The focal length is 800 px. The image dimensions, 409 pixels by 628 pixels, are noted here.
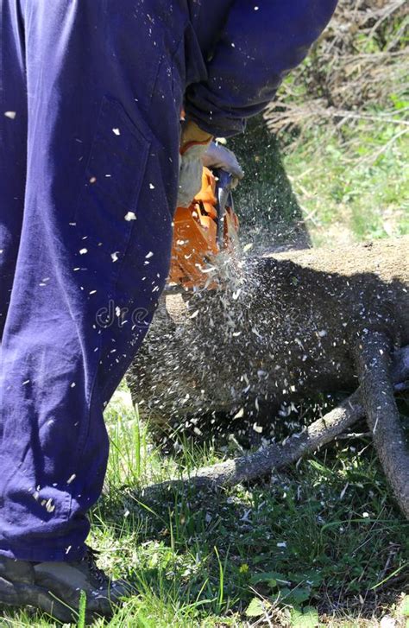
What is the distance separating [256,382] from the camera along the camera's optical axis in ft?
9.91

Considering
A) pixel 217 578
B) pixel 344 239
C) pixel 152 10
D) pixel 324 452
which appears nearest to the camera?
pixel 152 10

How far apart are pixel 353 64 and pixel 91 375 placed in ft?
14.0

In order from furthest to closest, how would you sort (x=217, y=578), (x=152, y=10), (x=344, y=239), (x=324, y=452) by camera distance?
(x=344, y=239) → (x=324, y=452) → (x=217, y=578) → (x=152, y=10)

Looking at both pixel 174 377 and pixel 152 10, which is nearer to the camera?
pixel 152 10

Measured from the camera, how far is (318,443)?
2801 mm

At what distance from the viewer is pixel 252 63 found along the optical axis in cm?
218

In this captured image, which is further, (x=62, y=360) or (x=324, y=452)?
(x=324, y=452)

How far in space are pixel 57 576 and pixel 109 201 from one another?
3.38ft

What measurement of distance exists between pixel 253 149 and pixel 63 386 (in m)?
4.08

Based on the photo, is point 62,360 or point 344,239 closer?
point 62,360

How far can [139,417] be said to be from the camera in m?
3.15

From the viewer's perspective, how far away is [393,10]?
18.1ft

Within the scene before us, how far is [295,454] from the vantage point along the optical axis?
280cm

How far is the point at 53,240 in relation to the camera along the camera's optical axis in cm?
204

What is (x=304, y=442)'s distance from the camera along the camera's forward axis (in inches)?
110

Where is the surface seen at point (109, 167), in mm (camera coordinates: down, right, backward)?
(-380, -247, -2066)

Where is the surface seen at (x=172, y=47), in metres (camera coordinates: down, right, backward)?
(-0.70, -0.08, -2.09)

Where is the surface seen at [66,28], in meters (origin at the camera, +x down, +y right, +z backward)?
(-0.69, -0.34, -1.95)

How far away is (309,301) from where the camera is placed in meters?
2.94

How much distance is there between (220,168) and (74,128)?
3.19 ft

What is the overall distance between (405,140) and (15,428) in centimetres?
398

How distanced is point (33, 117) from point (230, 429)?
158 centimetres
